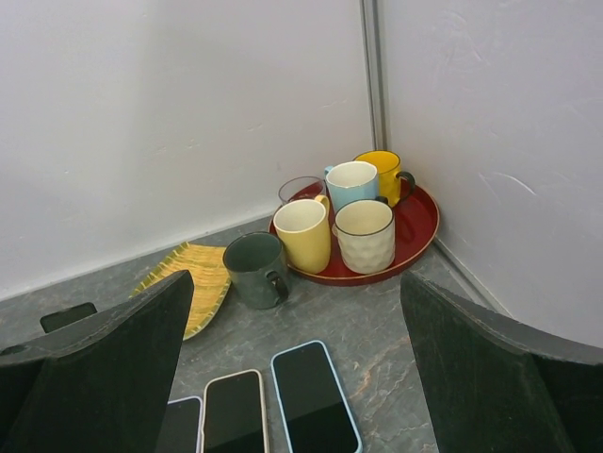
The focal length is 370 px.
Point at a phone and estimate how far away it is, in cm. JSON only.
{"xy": [315, 410], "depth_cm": 41.7}
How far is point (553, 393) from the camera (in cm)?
6.1
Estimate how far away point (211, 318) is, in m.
0.57
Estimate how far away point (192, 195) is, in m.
0.74
